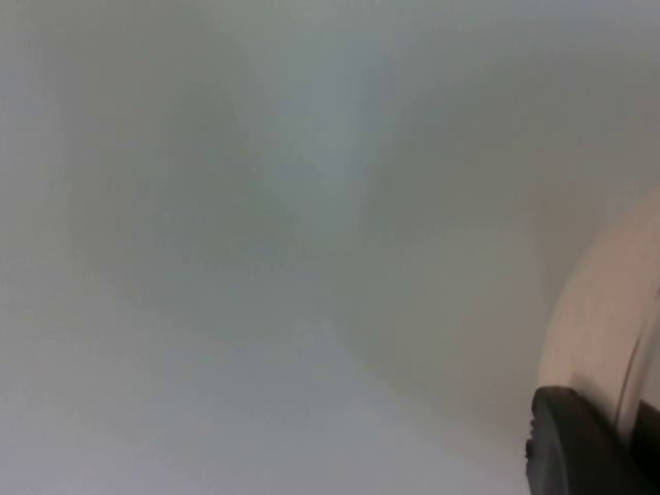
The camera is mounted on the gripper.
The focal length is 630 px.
depth reading for the spot at (559, 261):
0.209 metres
the spot at (136, 327) depth estimate:
0.200 metres
the spot at (259, 436) depth estimate:
0.208 metres
camera depth of the spot at (335, 36):
0.190 metres
spatial distance the spot at (259, 436) to the spot at (463, 244):
0.092 metres
distance from the spot at (429, 149) to the spot at (559, 261):
0.057 metres
